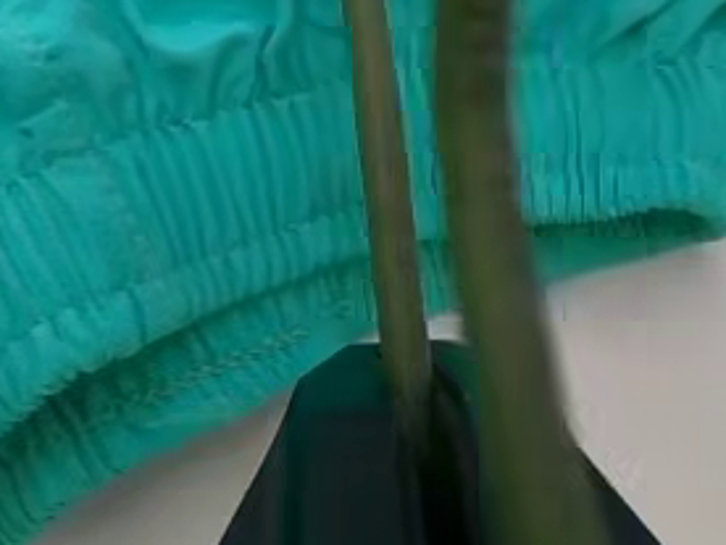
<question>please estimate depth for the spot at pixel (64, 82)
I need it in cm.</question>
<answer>11.2 centimeters</answer>
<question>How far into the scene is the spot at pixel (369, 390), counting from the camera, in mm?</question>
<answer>80 millimeters</answer>
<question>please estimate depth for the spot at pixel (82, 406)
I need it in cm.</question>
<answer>11.6 centimeters</answer>
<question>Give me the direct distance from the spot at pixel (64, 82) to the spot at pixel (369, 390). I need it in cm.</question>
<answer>5.5 centimeters</answer>
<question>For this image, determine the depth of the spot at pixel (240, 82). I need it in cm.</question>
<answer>12.5 centimeters</answer>
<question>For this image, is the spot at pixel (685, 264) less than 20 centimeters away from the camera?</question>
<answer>Yep</answer>
